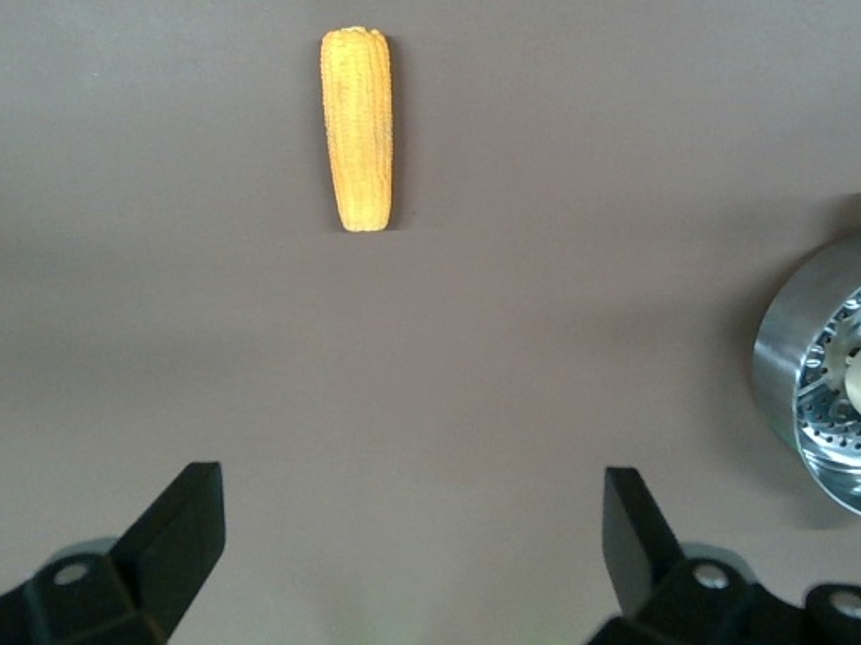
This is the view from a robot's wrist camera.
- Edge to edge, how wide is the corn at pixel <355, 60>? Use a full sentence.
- The true width of the corn at pixel <355, 60> is 5.0 centimeters.
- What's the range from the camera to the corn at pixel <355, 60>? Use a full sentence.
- The corn at pixel <355, 60> sits 47.1 centimeters from the camera.
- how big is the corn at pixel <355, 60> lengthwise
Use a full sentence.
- A ruler laid along the corn at pixel <355, 60> would read about 15.1 centimeters.
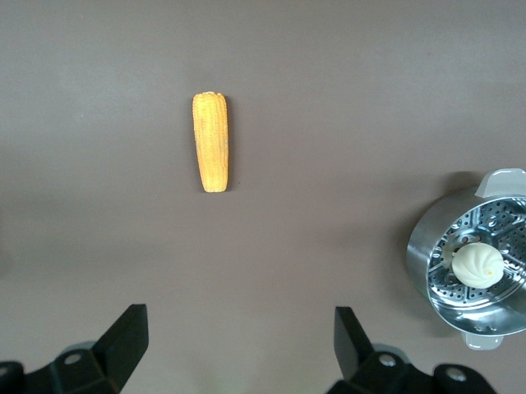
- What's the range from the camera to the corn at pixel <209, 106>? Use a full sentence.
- The corn at pixel <209, 106> sits 47.1 centimeters from the camera.
